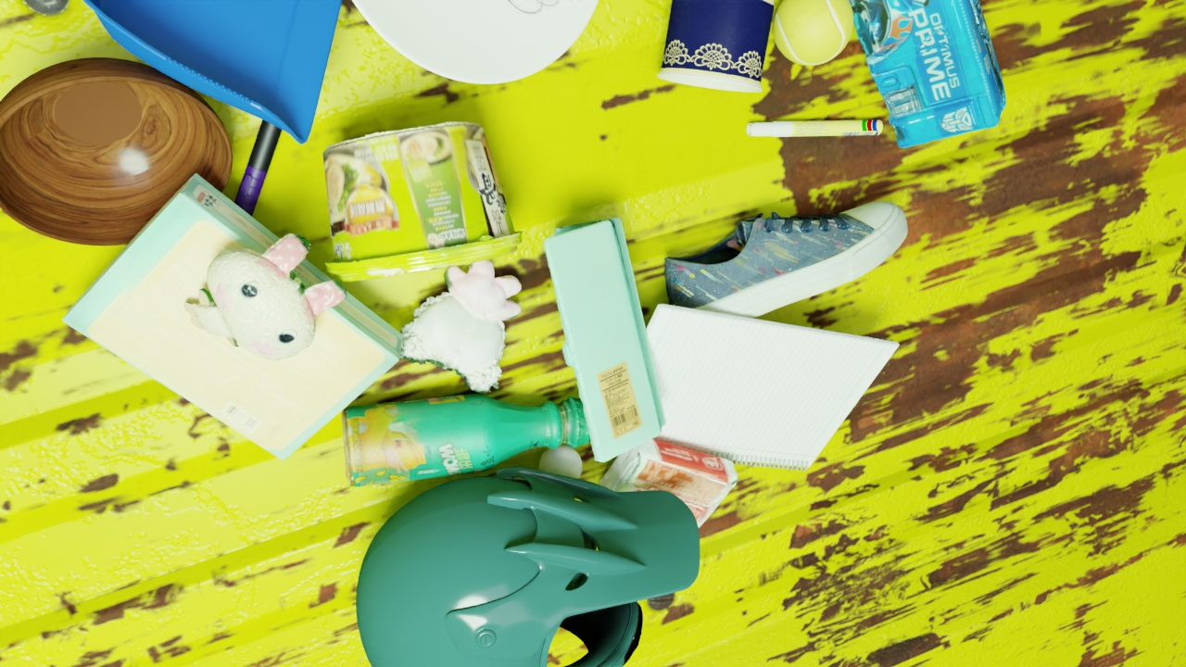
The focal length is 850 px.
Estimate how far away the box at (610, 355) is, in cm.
69.7
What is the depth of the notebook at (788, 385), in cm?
79.4
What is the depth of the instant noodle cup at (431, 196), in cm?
62.8
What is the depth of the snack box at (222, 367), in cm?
64.0
